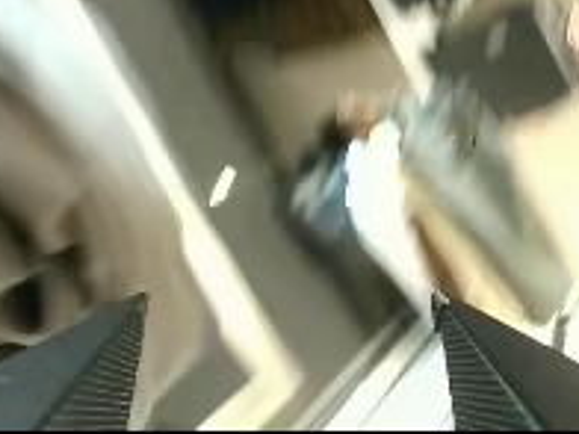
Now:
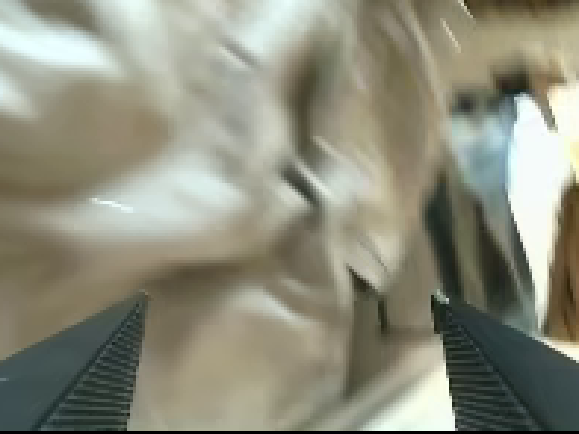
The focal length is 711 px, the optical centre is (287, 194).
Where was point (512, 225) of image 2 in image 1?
[379, 262]
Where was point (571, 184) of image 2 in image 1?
[417, 211]
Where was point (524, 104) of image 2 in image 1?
[358, 158]
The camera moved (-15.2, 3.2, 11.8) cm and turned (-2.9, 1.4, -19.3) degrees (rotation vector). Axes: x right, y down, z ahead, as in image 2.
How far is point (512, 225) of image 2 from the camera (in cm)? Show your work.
Match in image 1: (379, 262)
Lens distortion: small
Corrected for the turn = (379, 262) rotated by (2.9, -1.4, 19.3) degrees = (340, 250)
Shift in x = 340 − 512 = -172 px
Pixels from centre = 340 − 287 = 53 px
Depth = (focal length × move right − pixels from centre × move ahead) / shift = (711 × (-15.2) − 53 × 11.8) / (-172) = (-10807.2 − 625.4) / (-172) = -11432.6 / (-172) = 66.5 cm
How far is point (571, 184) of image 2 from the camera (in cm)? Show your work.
Match in image 1: (417, 211)
Lens distortion: small
Corrected for the turn = (417, 211) rotated by (2.9, -1.4, 19.3) degrees = (392, 215)
Shift in x = 392 − 571 = -179 px
Pixels from centre = 392 − 287 = 105 px
Depth = (focal length × move right − pixels from centre × move ahead) / shift = (711 × (-15.2) − 105 × 11.8) / (-179) = (-10807.2 − 1239) / (-179) = -12046.2 / (-179) = 67.3 cm
